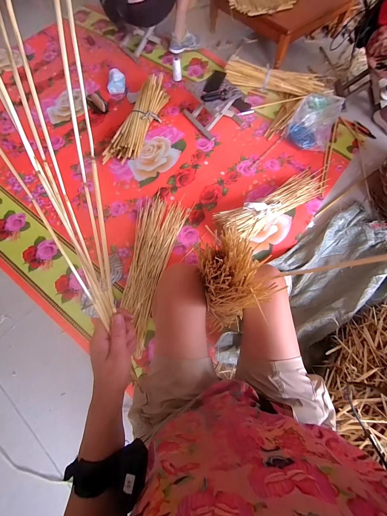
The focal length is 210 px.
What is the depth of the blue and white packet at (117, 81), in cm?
136.7
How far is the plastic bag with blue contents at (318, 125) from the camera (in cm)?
118.6
